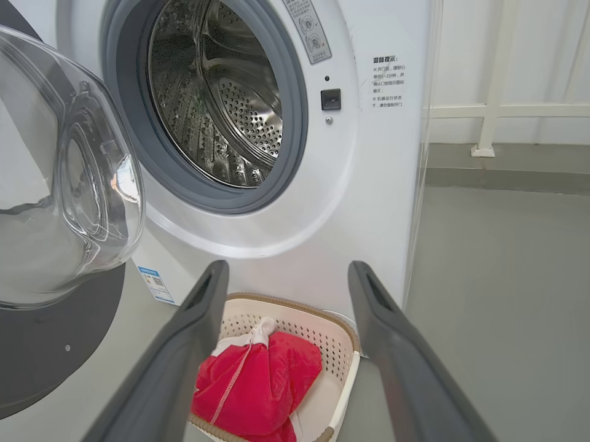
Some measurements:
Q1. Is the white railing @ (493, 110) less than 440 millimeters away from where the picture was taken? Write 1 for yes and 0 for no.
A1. 0

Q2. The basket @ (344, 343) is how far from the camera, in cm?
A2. Around 45.7 centimeters.

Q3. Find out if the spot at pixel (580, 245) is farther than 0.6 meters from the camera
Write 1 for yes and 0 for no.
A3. 1

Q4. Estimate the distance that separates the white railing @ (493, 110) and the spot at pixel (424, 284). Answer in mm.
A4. Just about 635 millimeters.

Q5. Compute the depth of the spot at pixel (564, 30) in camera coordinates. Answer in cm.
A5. I'd estimate 84.4 centimeters.

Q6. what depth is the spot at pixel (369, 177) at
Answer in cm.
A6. The spot at pixel (369, 177) sits about 34.6 centimeters away.

